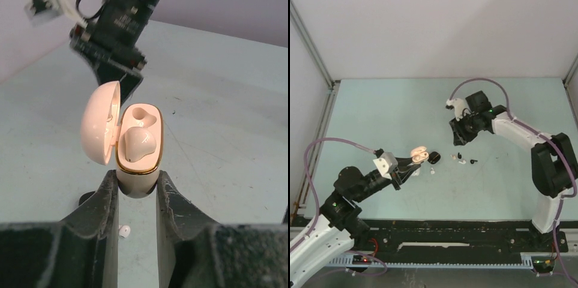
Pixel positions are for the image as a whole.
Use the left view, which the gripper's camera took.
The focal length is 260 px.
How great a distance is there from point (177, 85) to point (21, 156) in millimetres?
369

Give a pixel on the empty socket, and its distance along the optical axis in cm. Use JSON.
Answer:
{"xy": [143, 116], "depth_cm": 14.3}

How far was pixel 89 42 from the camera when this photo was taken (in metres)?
0.304

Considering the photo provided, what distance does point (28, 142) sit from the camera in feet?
1.698

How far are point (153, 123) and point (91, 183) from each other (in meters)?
0.325

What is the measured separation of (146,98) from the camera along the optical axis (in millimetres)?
577

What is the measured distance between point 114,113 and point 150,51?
0.638 m

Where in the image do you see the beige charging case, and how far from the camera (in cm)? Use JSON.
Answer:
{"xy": [136, 186], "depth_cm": 12.1}

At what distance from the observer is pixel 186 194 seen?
0.409 m

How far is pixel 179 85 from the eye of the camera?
601 millimetres

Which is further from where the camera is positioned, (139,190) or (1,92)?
(1,92)

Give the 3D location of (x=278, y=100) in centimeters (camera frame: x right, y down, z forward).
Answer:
(28.5, -9.3, 54.1)

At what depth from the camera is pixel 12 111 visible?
58.8 cm

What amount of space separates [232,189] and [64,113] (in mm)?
381

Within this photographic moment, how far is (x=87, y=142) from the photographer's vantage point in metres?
0.112

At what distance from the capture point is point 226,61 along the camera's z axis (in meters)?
0.650

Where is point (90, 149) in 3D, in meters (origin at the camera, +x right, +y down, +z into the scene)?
(-0.023, 0.002, 0.112)

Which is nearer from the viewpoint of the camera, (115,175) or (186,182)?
(115,175)

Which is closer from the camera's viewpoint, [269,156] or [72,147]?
[269,156]
